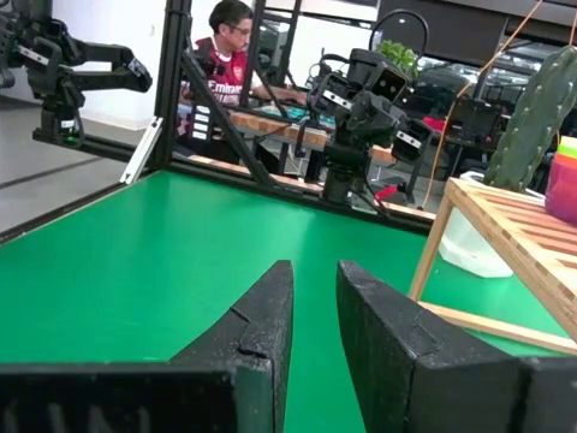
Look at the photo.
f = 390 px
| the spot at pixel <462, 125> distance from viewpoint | 286.9 cm. |
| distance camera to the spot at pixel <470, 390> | 4.8 cm. |
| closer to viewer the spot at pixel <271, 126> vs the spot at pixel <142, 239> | The spot at pixel <142, 239>. |
